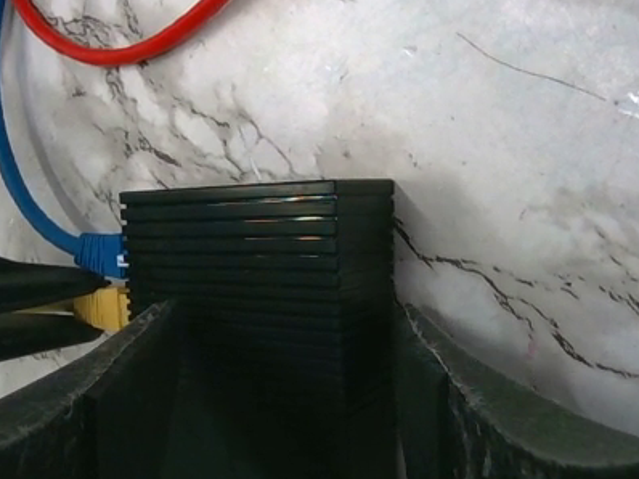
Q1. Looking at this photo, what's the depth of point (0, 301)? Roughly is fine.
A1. Roughly 0.17 m.

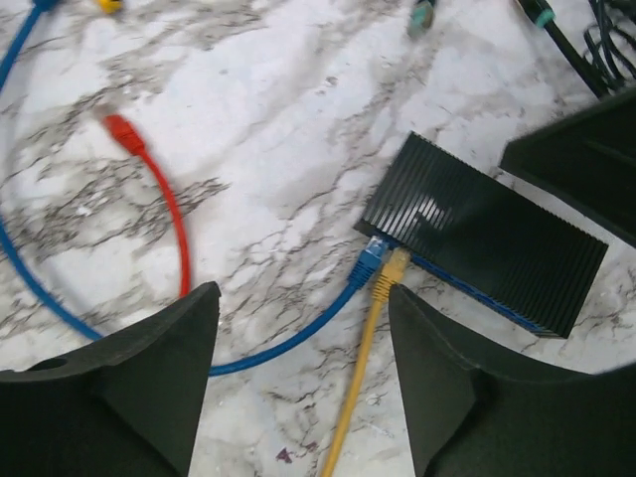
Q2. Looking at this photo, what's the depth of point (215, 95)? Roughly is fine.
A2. Roughly 0.26 m.

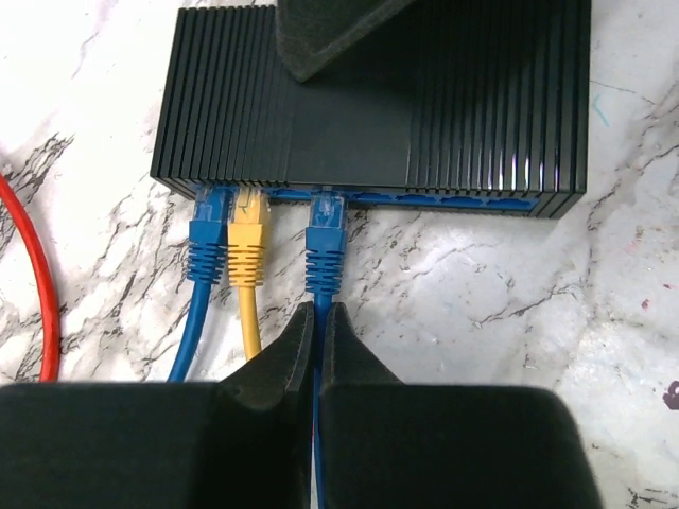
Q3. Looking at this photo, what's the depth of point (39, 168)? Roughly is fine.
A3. Roughly 0.19 m.

